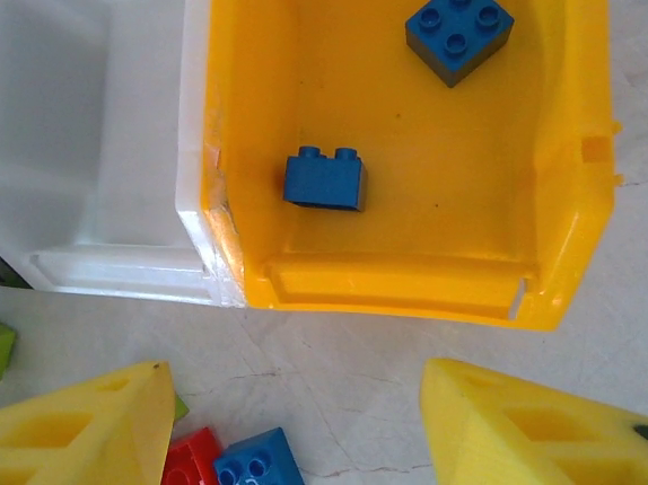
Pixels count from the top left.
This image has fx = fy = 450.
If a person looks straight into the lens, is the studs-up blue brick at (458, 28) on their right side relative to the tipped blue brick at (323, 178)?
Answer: no
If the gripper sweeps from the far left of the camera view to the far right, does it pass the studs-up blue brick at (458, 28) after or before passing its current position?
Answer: after
